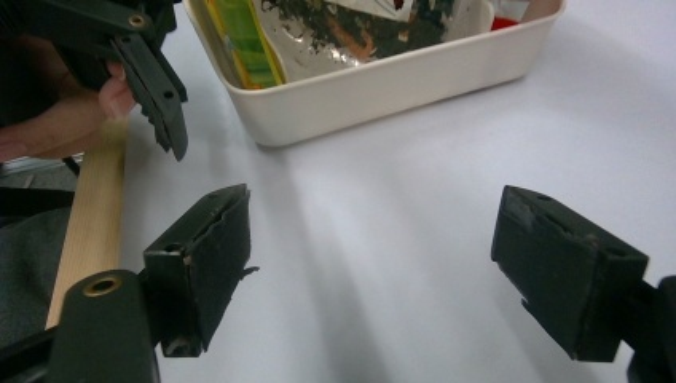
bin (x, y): (x=383, y=88)
